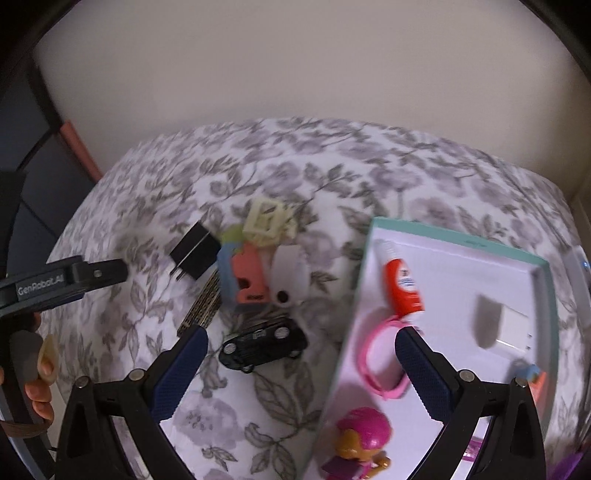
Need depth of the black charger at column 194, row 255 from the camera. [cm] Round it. Around 21 cm.
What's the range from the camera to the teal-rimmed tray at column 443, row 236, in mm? Around 188 mm.
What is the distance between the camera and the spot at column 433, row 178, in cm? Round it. Around 26 cm.
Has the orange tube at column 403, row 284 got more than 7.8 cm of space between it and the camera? Yes.
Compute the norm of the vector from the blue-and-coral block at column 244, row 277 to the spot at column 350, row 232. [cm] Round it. Around 12 cm.
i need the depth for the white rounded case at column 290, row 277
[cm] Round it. Around 17 cm.
